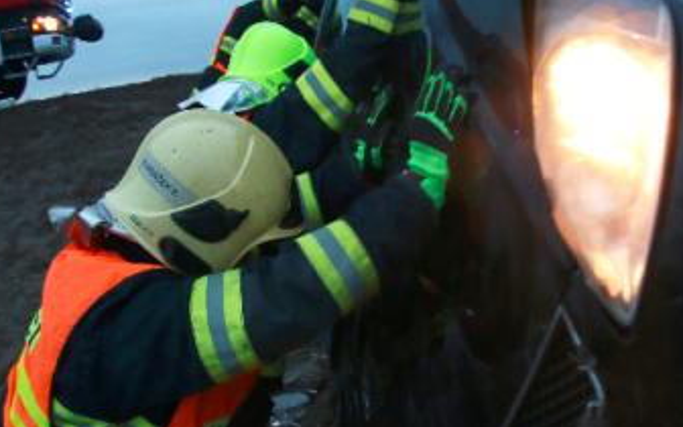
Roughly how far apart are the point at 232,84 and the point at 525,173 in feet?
7.39

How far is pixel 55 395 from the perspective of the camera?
2.12 metres

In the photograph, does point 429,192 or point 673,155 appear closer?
point 673,155

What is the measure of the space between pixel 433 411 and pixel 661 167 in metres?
0.71

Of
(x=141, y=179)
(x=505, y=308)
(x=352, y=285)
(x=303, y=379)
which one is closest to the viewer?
(x=505, y=308)

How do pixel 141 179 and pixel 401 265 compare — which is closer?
pixel 401 265

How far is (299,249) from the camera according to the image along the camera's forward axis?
5.82 ft

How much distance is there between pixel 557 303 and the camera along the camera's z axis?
1326 millimetres

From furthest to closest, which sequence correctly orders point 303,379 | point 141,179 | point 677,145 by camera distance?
point 303,379, point 141,179, point 677,145

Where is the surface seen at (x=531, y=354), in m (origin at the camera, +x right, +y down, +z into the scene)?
(0.30, 0.23, 1.39)

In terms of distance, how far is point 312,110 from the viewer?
236cm

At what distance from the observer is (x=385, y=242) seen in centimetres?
166

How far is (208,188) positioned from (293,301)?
0.41 metres

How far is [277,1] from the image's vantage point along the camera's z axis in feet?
15.0

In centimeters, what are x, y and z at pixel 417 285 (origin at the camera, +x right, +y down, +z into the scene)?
(15, 14, 177)

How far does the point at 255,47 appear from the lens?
12.3 feet

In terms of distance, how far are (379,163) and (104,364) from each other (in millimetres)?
725

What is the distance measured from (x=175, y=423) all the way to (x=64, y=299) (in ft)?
1.32

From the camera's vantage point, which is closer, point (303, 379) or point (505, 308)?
point (505, 308)

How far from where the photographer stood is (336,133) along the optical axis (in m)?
2.37

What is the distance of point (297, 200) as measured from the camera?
95.8 inches

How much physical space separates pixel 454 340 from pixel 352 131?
0.83m

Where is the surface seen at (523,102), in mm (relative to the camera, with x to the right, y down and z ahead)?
(288, -175, 1407)
